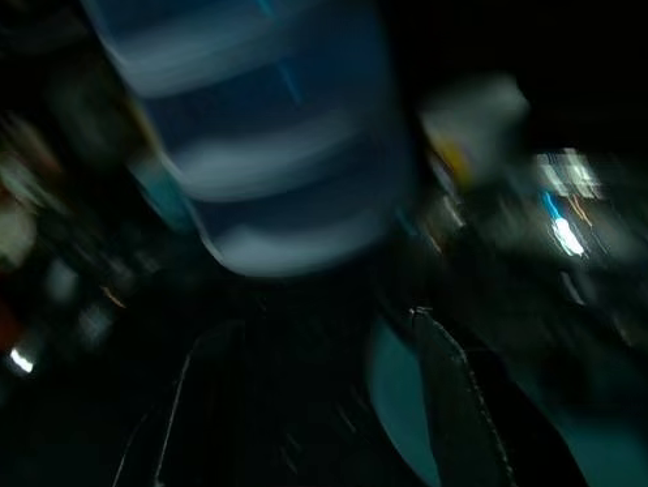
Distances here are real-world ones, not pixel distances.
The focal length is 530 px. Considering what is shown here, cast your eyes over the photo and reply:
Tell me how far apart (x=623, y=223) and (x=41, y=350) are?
0.526 m

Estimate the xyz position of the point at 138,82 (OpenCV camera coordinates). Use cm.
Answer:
(-15.5, -13.5, 43.2)

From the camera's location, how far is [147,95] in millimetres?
437

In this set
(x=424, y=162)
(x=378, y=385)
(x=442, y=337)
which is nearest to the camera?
(x=442, y=337)

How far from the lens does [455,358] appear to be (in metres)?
0.089

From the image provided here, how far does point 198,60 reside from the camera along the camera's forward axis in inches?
15.84

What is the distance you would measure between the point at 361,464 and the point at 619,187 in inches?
8.73

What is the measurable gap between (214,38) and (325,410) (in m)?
0.281

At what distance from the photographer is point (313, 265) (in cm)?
49.4

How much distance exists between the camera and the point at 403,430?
0.309 m

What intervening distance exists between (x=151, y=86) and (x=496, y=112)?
0.294 meters

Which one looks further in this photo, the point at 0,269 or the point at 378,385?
the point at 0,269

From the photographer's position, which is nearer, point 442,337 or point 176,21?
point 442,337

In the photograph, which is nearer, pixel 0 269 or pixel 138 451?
pixel 138 451

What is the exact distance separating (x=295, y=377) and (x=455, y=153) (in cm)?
23.2

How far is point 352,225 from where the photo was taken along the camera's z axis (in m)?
0.478

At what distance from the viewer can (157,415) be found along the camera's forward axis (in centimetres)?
7.3

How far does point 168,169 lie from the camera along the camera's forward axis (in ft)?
1.578

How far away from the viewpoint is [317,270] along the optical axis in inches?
19.52

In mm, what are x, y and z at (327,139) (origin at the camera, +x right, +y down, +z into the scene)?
(3, -86, 437)

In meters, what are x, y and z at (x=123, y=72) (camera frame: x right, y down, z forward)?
(-0.170, -0.145, 0.436)

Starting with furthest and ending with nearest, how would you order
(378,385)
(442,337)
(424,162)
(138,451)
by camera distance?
(424,162) > (378,385) > (442,337) > (138,451)
